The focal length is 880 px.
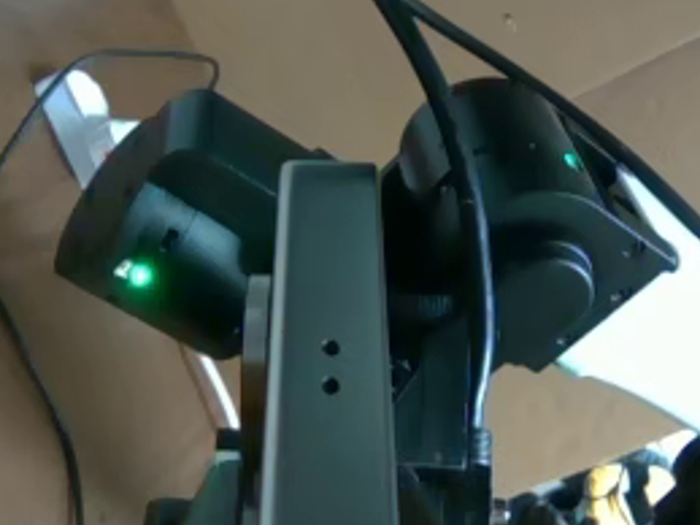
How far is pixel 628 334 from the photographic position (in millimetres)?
262

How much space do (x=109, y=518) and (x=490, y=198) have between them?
417mm

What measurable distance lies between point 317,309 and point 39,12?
2.472ft

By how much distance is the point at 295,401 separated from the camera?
0.08 m

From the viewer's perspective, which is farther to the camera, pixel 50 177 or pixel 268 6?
pixel 268 6

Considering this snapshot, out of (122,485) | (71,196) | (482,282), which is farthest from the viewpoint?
(71,196)

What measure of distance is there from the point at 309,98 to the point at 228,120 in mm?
853

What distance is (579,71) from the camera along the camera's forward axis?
994mm

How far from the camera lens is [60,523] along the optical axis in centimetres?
51.3

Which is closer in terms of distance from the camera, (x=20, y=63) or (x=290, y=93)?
(x=20, y=63)

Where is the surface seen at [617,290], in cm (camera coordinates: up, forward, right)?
(-0.7, 24.2, 7.3)

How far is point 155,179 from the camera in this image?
0.23 m

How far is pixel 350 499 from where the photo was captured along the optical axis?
0.251 feet

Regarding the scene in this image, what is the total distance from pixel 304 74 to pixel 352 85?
6.3cm

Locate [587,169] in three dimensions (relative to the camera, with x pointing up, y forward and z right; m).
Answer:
(0.026, 0.239, 0.065)

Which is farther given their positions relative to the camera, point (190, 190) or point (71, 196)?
point (71, 196)

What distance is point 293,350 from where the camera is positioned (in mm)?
88

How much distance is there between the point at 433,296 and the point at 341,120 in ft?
2.79

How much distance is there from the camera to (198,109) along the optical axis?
0.24 metres

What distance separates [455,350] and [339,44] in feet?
2.87

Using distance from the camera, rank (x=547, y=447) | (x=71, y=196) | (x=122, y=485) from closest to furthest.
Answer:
1. (x=122, y=485)
2. (x=71, y=196)
3. (x=547, y=447)

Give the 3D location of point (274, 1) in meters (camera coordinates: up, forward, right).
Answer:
(0.325, 1.074, -0.095)

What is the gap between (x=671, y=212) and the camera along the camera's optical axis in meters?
0.26
